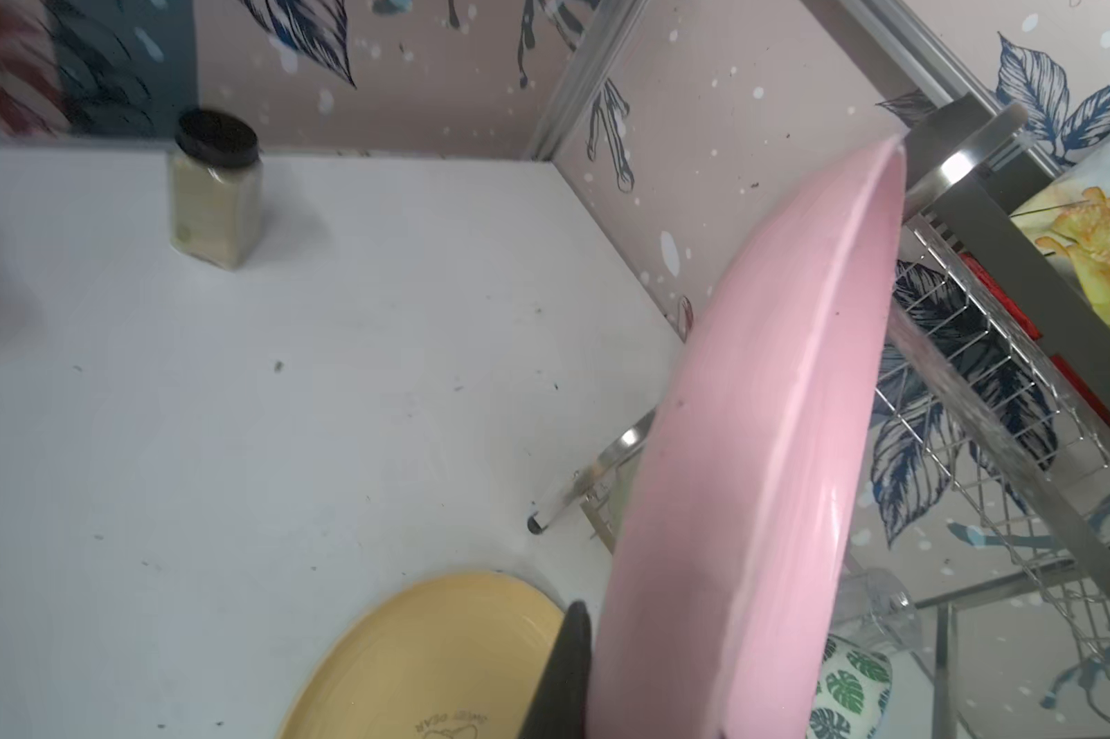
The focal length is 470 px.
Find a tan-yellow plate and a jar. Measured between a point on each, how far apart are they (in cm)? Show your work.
Tan-yellow plate: pixel (413, 703), depth ≈ 29.0 cm
Jar: pixel (215, 164), depth ≈ 31.7 cm
Gap across the image ≈ 35.6 cm
Depth gap = 31.7 − 29.0 = 2.7 cm
Straight-line distance = √(gap across the image² + depth gap²) = √(35.6² + 2.7²) = 35.7 cm
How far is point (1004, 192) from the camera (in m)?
0.453
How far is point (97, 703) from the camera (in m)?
0.231
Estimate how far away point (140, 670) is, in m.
0.244
